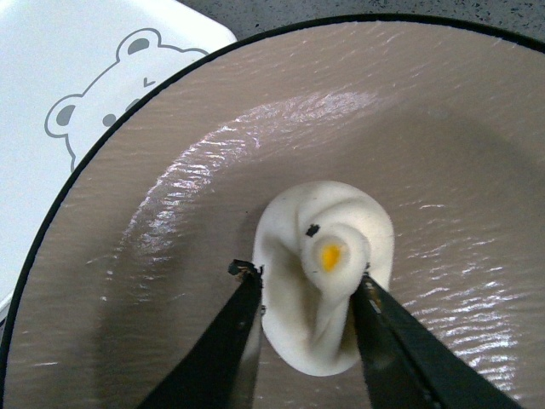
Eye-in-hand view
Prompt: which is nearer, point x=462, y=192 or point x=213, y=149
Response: point x=462, y=192

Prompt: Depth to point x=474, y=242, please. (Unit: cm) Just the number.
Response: 11.2

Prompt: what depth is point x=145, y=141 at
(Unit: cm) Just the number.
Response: 13.9

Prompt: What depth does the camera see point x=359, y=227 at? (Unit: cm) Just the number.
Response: 8.5

